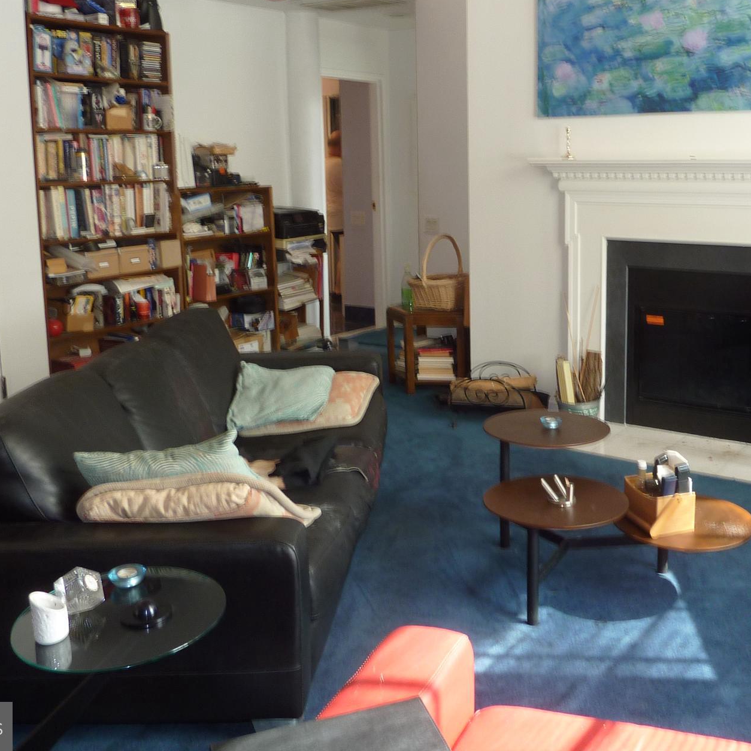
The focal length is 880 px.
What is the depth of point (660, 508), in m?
2.828
